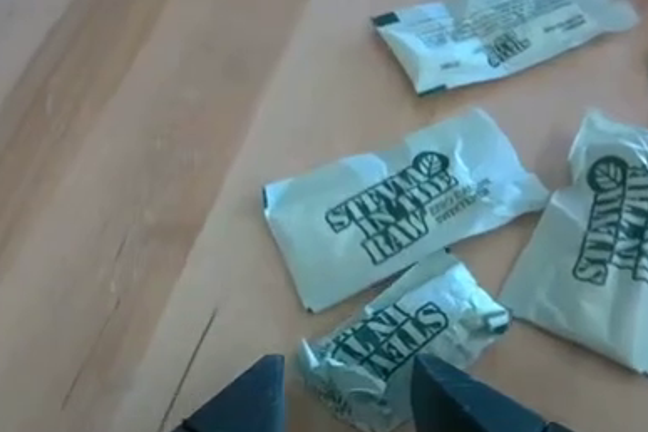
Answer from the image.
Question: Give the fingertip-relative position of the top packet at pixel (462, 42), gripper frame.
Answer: Should be 31 millimetres to the right, 67 millimetres up and 66 millimetres forward.

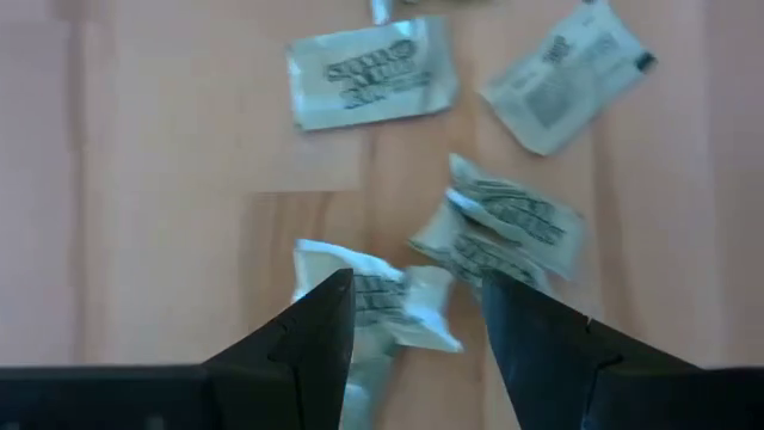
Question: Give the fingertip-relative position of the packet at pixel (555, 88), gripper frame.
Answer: Should be 53 millimetres to the right, 52 millimetres up and 54 millimetres forward.

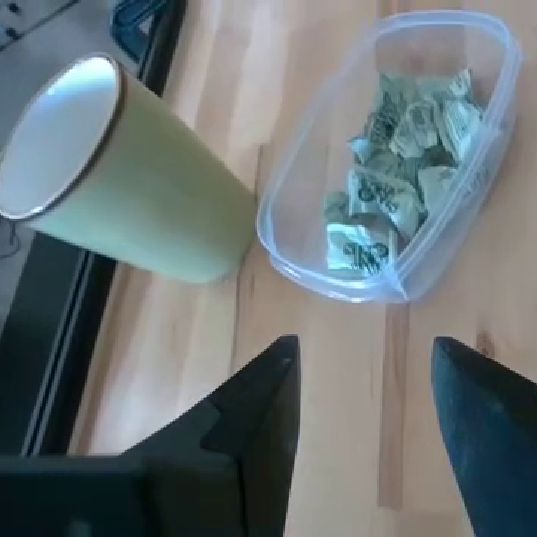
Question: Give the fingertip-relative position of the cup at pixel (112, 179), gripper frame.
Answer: Should be 107 millimetres to the left, 20 millimetres up and 124 millimetres forward.

